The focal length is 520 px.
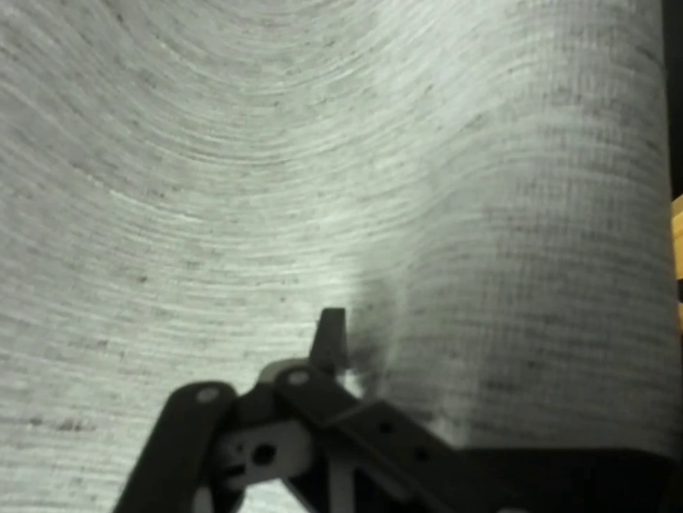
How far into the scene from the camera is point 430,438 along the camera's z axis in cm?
8.8

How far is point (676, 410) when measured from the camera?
4.52 inches

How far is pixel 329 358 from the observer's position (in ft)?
0.419

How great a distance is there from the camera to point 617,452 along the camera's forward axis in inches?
3.57

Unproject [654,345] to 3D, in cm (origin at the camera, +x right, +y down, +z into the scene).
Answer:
(7.4, 2.1, 11.8)

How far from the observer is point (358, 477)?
0.097m

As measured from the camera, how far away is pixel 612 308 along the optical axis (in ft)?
0.388

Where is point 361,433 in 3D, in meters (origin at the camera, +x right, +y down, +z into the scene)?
(0.003, 0.031, 0.090)

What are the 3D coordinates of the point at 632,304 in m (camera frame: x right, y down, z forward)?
(0.069, 0.011, 0.119)

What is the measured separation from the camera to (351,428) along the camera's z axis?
9.1cm

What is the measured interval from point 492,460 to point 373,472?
0.023m

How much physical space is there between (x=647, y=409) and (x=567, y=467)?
0.128ft

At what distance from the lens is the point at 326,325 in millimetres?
143

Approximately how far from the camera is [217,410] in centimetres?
10.6
